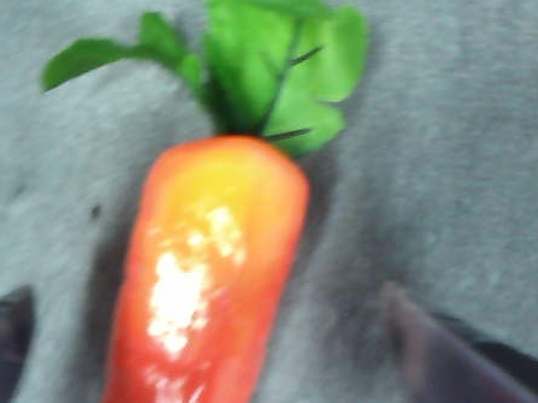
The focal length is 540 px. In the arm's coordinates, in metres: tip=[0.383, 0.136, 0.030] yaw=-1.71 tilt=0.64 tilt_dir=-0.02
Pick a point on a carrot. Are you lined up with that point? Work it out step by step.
Carrot: at (206, 292)
Spot straight below the gripper: (212, 298)
Error right in the image ≈ 0.000 m
Error up in the image ≈ 0.001 m
Image right, in the arm's axes = (cos(yaw), sin(yaw)) = (cos(-1.71), sin(-1.71)) = (-0.139, -0.990)
Image up, in the arm's axes = (-sin(yaw), cos(yaw)) = (0.990, -0.139)
Move = error right × image right + error up × image up = 0.000 × (-0.139, -0.990) + 0.001 × (0.990, -0.139) = (0.001, 0.000) m
Goal = tip + move = (0.383, 0.136) + (0.001, 0.000) = (0.384, 0.136) m
Distance to move = √(0.001² + 0.000²) = 0.001 m
Lined up (within 0.02 m)? 0.001 < 0.02, so yes
